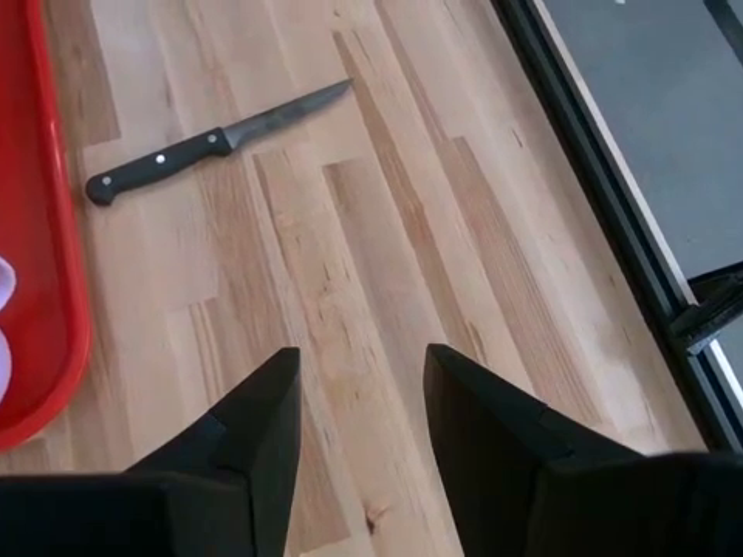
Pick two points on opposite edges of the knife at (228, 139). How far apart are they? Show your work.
Physical size ~ 20.5 cm
Opposite edges: (87, 196), (346, 92)
Apparent size = sqrt((346 - 87)**2 + (196 - 92)**2) = 279 px
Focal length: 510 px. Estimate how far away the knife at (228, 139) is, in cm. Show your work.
Depth = focal length * physical size / apparent size = 510 * 20.5 / 279 = 37.5 cm
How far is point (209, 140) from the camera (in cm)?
36.0
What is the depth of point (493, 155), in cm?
38.0
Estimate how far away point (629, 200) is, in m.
0.356
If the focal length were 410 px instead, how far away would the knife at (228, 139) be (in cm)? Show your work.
Depth = focal length * physical size / apparent size = 410 * 20.5 / 279 = 30.1 cm
